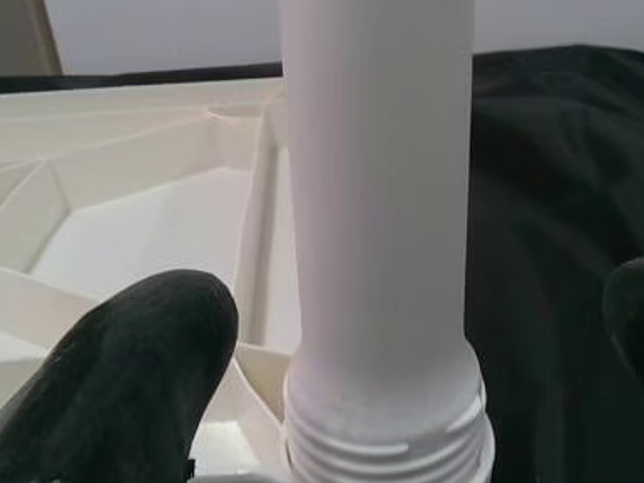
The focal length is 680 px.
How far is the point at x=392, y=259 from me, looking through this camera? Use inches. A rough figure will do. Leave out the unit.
5

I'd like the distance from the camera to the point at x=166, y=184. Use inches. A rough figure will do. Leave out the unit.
14

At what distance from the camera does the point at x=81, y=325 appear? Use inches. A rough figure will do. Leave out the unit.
3

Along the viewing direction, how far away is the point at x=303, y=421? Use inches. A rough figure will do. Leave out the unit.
6

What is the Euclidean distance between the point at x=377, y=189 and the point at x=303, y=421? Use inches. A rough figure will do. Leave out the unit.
2

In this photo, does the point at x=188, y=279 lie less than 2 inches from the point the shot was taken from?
no

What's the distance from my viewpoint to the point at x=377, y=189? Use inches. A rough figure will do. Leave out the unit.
5

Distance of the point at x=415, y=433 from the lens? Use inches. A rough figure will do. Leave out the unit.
5

